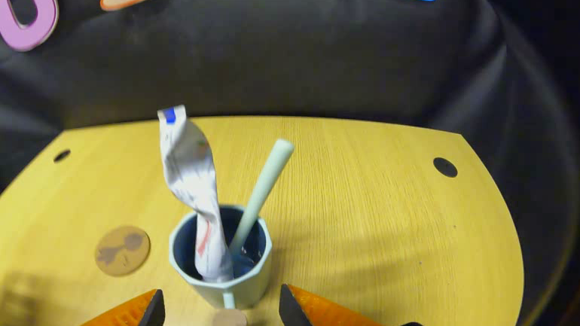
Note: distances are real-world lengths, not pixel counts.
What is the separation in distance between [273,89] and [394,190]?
0.31 meters

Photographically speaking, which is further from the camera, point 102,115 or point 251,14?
point 102,115

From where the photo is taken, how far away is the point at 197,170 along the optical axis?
14.9 cm

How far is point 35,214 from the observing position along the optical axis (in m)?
0.24

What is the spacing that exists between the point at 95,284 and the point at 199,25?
0.50m

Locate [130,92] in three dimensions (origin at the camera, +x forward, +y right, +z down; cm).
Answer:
(43.5, -33.8, -19.3)

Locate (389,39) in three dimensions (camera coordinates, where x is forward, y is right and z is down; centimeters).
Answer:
(39.1, 21.9, -27.5)

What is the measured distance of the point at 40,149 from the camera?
43.8cm

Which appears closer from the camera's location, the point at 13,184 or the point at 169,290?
the point at 169,290

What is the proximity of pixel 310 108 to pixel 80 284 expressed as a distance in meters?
0.53

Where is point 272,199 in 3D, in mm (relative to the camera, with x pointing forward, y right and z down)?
(306, -22, 52)

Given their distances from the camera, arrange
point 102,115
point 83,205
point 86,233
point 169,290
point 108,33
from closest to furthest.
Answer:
point 169,290
point 86,233
point 83,205
point 108,33
point 102,115

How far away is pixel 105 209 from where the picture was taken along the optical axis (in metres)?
0.27

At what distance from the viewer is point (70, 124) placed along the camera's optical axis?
459mm

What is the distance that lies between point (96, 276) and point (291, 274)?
23.0 centimetres

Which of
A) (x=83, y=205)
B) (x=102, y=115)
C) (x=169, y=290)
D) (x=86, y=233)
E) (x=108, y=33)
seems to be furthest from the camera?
(x=102, y=115)

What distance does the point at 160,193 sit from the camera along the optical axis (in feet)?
1.01

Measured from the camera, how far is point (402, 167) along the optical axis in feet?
1.18

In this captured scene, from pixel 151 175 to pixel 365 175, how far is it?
33.0 centimetres

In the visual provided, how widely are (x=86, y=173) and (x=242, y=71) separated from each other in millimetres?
383

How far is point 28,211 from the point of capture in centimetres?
23.9

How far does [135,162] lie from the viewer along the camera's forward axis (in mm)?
366
